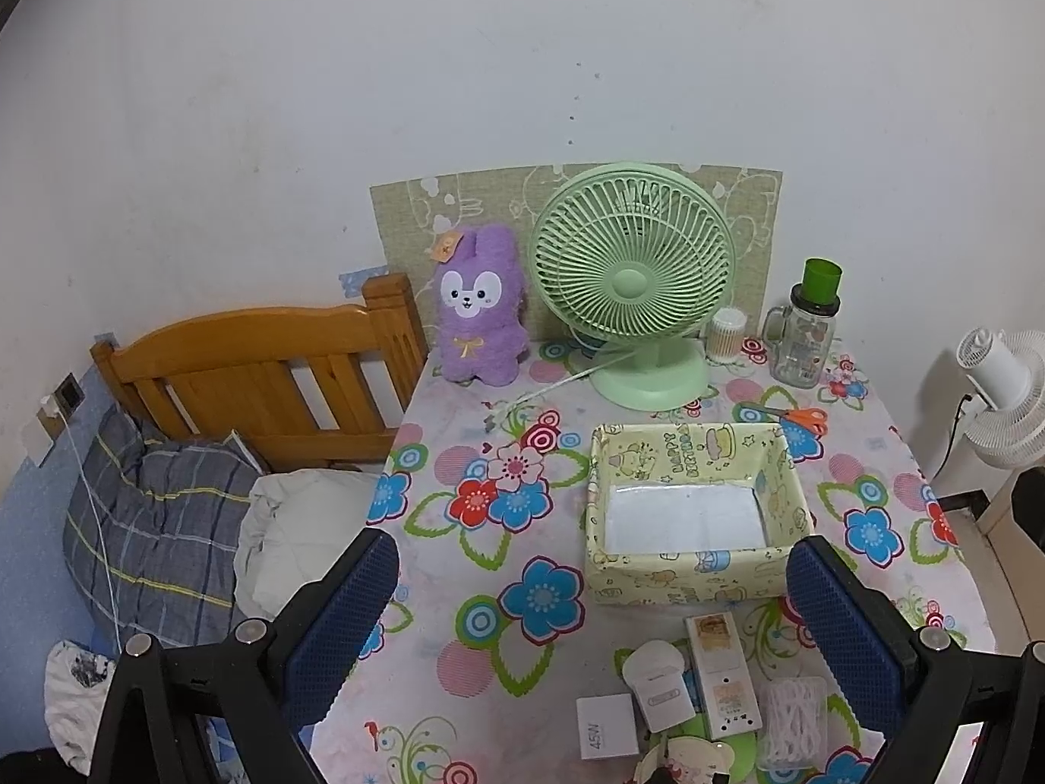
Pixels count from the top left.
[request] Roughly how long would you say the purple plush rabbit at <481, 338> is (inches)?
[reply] At its longest, the purple plush rabbit at <481, 338> measures roughly 8.8 in.
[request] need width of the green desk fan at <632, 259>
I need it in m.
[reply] To fit around the green desk fan at <632, 259>, the fingers should spread 0.215 m.
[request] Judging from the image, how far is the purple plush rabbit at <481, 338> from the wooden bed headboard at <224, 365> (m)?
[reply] The wooden bed headboard at <224, 365> lies at a distance from the purple plush rabbit at <481, 338> of about 0.583 m.
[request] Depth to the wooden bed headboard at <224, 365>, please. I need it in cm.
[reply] Relative to the camera, the wooden bed headboard at <224, 365> sits at a depth of 71.7 cm.
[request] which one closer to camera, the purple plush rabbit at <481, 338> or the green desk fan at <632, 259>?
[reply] Of the purple plush rabbit at <481, 338> and the green desk fan at <632, 259>, the lower depth value goes to the green desk fan.
